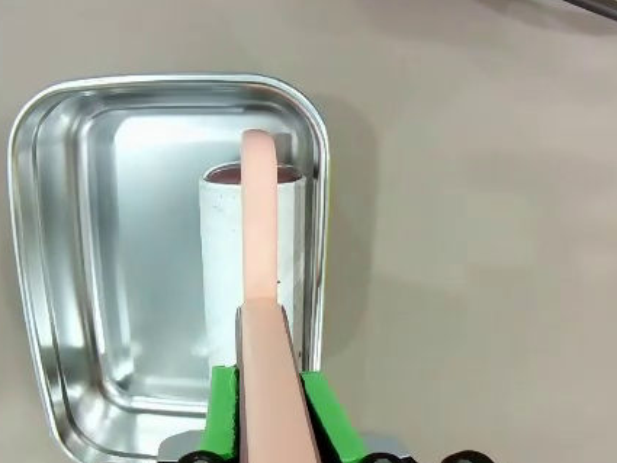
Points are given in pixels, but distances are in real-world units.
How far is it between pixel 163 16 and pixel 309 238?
4.97 inches

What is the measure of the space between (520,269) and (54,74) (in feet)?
0.843

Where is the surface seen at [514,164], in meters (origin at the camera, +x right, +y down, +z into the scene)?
(0.102, -0.034, 0.247)

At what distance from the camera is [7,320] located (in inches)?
10.36

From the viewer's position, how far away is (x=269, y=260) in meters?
0.168

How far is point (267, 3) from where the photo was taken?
0.742 ft

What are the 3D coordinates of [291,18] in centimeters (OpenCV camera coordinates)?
(-0.7, -9.9, 22.8)

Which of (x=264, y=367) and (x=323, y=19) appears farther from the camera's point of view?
(x=323, y=19)

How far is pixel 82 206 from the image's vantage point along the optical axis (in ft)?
0.794

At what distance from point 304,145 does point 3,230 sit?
0.167m

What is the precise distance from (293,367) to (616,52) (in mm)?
232

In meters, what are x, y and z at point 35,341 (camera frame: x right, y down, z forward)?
(-0.119, 0.047, 0.203)

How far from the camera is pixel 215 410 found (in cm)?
12.2

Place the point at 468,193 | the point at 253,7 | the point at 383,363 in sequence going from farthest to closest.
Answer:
1. the point at 383,363
2. the point at 468,193
3. the point at 253,7

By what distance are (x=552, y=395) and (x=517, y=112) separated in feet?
0.548

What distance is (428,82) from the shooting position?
23.6 cm

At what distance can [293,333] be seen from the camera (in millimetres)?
214

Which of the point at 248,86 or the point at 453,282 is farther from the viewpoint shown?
the point at 453,282

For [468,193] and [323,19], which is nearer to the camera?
[323,19]

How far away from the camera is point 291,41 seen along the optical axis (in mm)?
231

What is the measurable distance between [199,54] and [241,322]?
0.137m

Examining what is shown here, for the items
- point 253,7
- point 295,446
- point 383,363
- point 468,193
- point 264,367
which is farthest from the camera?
point 383,363

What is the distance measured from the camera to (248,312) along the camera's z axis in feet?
0.523
